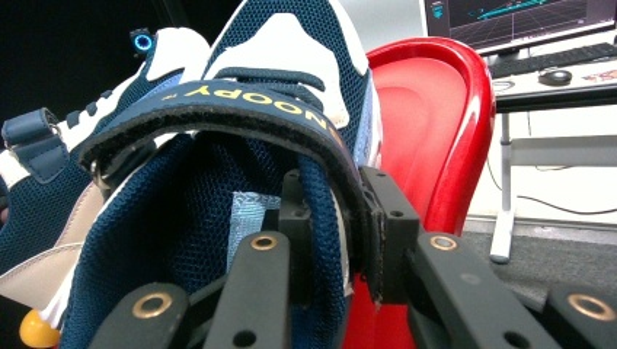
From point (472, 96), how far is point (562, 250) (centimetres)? 151.2 centimetres.
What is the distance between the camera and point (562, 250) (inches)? 50.7 inches.
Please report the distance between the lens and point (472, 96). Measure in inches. 6.8 inches.
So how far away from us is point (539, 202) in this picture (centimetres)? 156.1 centimetres.
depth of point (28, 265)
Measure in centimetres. 17.1 centimetres.
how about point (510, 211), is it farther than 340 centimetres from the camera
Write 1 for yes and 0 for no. 0
